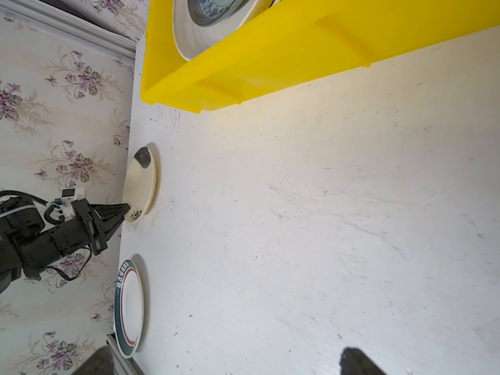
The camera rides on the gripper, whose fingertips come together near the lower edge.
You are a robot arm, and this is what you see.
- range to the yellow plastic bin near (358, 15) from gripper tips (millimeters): 168
